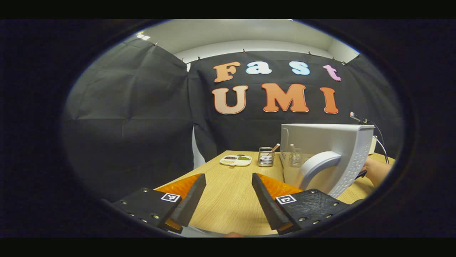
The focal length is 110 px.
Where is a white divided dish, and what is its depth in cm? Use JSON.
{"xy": [236, 160], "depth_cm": 65.5}
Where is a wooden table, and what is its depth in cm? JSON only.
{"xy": [228, 203], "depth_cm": 26.4}
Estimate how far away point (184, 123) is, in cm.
107.2
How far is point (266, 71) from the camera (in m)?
0.903
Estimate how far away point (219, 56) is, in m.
1.033
